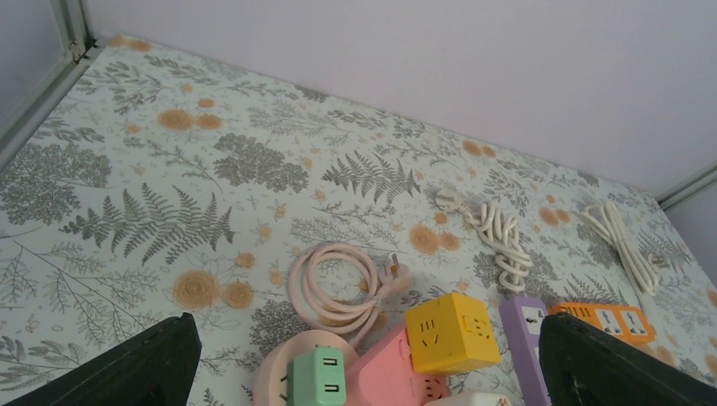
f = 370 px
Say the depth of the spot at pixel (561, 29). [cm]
53.9 centimetres
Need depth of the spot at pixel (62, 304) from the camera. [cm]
30.8 centimetres
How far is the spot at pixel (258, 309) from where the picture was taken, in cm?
36.6 centimetres
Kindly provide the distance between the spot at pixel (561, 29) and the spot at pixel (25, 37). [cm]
71.1 centimetres
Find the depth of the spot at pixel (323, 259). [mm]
423 millimetres
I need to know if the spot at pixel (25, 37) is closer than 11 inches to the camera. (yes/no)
no
